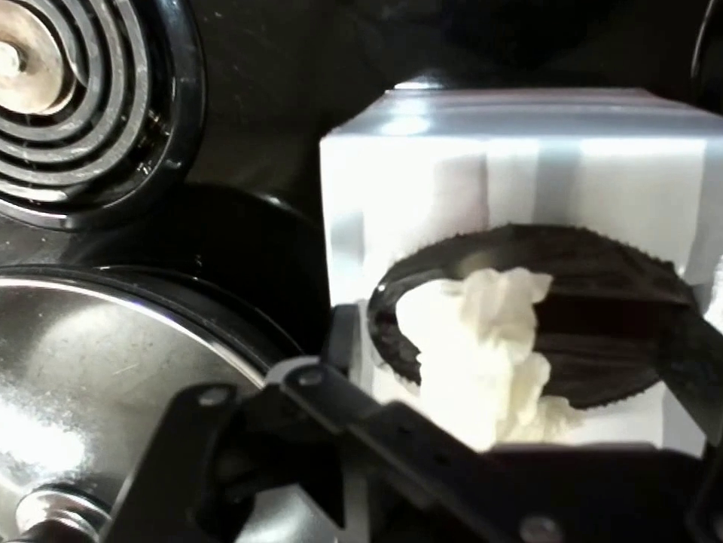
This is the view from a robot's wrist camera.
Query: At which pixel can you see a tissue box, and how far away, in cm?
Result: [407, 181], 15 centimetres
Query: What distance separates the surface at [592, 286] from the camera? Give it in cm. Roughly is fine.
Result: 14 centimetres
Query: please estimate depth for the surface at [100, 116]
Give it in cm. Roughly is fine.
Result: 30 centimetres
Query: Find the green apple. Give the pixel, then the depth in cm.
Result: This image doesn't seem to have a green apple in it.
